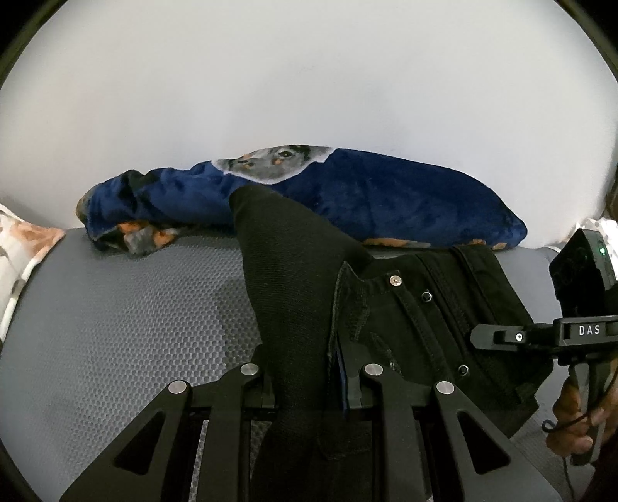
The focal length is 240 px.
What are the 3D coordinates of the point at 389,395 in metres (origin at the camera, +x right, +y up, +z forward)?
(0.028, -0.046, 0.068)

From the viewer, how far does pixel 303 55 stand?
22.8cm

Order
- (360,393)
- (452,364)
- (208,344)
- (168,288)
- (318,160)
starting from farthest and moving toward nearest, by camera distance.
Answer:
(318,160) → (168,288) → (208,344) → (452,364) → (360,393)

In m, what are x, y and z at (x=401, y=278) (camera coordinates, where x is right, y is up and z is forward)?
(0.074, -0.014, 0.178)

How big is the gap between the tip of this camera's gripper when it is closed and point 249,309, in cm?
10.6

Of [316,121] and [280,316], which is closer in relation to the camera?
[280,316]

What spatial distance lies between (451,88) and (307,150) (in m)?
0.28

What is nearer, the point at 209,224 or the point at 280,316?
the point at 280,316

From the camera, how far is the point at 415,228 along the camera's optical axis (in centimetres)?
28.8

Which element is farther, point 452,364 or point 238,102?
point 238,102

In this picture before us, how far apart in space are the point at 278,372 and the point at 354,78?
1.151ft

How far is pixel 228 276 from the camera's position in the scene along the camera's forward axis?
9.60 inches

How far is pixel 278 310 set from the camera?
10.5 cm

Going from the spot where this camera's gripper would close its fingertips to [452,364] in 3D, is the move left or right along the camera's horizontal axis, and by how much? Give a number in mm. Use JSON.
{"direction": "right", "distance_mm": 101}

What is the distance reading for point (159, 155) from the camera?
0.29 meters

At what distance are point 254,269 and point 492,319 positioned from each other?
183 mm

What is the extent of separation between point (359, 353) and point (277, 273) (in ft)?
0.17

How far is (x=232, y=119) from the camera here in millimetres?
280

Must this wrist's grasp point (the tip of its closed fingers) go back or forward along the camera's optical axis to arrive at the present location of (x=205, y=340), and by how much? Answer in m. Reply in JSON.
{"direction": "forward", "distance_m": 0.055}

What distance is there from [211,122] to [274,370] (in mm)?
326

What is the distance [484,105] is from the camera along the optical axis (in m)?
0.28

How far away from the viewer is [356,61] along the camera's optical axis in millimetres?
239

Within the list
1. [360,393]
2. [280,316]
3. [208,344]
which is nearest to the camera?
[360,393]

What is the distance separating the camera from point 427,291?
16.8 centimetres

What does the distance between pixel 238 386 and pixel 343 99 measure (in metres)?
0.35

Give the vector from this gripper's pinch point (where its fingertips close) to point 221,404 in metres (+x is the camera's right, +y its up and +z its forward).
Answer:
(-0.028, -0.011, -0.068)

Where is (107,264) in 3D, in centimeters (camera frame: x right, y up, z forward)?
(-25.0, -0.6, 21.9)
